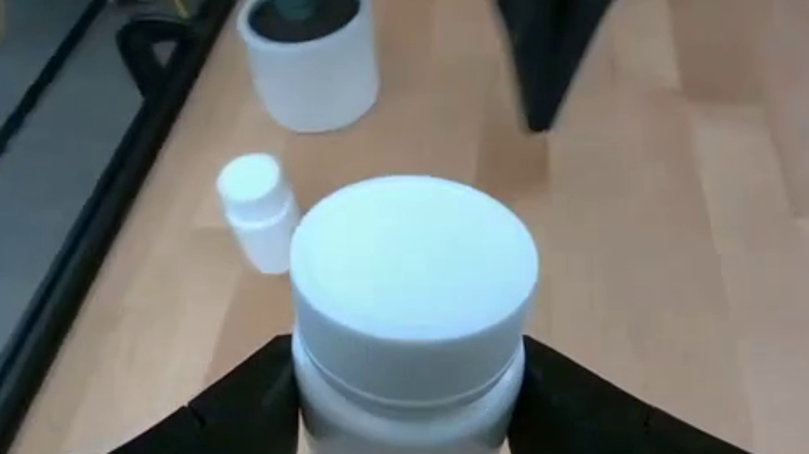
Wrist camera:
Image-space vertical direction of the white cap located at (413, 251) relative to the white plant pot located at (316, 79): up or down?
Down
To get the white cap located at (413, 251) over to the white plant pot located at (316, 79), would it have to move closer to the camera or farther from the camera?
Farther
Is the white cap located at (413, 251) less broad than 15 millimeters?
No
